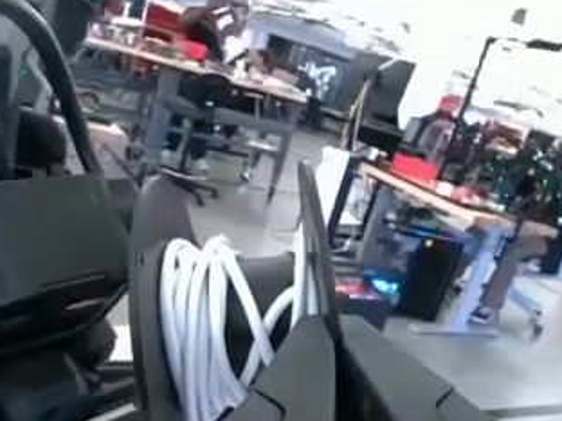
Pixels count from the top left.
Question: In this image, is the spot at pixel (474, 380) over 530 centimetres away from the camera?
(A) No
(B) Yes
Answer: A

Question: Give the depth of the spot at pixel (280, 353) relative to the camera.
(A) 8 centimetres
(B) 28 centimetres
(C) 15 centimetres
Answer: A

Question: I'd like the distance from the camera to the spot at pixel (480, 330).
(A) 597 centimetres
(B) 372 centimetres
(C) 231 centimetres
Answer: B

